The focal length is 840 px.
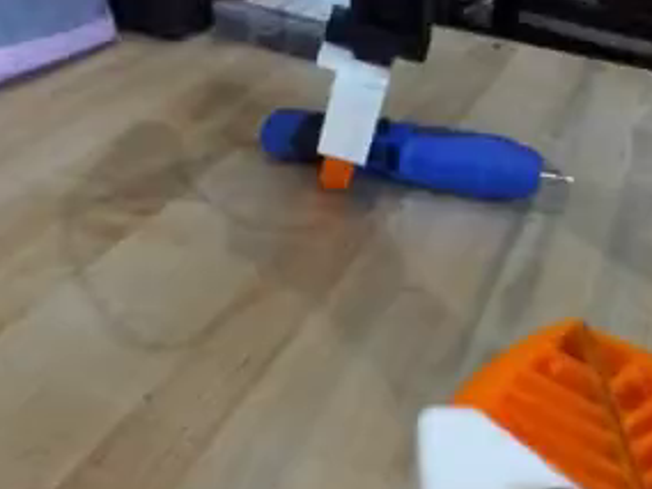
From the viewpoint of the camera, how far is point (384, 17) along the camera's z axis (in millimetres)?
552

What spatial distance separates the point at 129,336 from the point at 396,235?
7.61 inches

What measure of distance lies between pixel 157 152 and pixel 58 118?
0.099 meters

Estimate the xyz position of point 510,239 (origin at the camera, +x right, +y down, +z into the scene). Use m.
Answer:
(0.125, -0.003, 0.561)

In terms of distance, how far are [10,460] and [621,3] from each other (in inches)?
62.90

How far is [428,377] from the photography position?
435mm

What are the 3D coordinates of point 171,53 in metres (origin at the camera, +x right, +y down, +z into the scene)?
(-0.147, -0.180, 0.829)

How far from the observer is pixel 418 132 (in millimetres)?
610

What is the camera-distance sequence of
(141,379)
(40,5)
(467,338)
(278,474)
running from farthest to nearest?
(40,5) > (467,338) > (141,379) > (278,474)

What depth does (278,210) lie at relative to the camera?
1.912ft

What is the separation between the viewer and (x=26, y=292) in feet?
1.590

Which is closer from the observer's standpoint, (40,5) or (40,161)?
(40,161)

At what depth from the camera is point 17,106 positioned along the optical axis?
70.3 centimetres

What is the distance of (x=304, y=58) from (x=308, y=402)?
19.71 inches

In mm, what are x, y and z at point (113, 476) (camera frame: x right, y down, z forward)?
(-94, 103, 369)

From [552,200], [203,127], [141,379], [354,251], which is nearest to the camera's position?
[141,379]

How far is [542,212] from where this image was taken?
59.9 cm

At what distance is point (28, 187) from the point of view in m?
0.590

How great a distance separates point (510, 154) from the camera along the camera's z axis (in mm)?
589

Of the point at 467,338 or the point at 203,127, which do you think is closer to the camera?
the point at 467,338

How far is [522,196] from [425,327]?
0.170 m

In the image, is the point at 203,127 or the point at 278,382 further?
the point at 203,127

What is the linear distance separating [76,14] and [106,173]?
0.814ft
